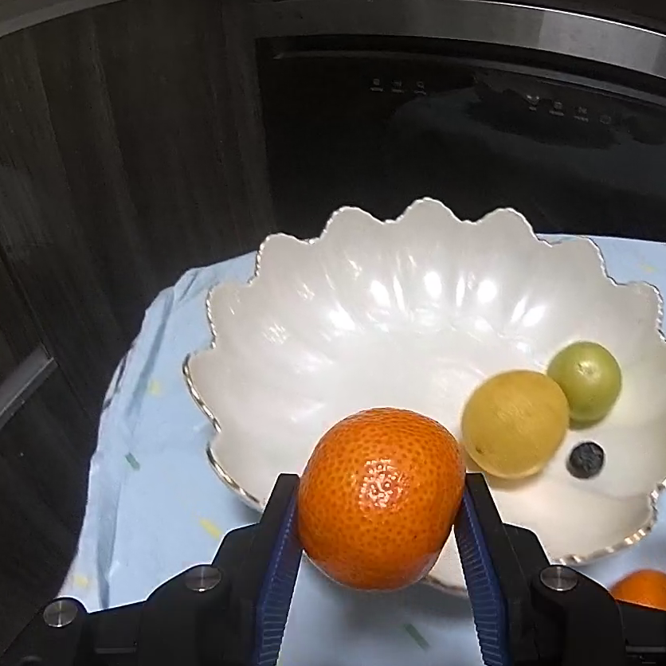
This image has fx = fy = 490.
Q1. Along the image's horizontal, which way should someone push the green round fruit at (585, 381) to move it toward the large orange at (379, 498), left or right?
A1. left

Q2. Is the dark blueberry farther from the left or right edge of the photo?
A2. left

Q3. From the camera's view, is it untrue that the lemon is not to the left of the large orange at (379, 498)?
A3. no

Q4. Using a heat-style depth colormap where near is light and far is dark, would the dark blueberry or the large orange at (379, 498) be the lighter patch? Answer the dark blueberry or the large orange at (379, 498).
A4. the large orange

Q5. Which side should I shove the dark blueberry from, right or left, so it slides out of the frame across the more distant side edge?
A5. right

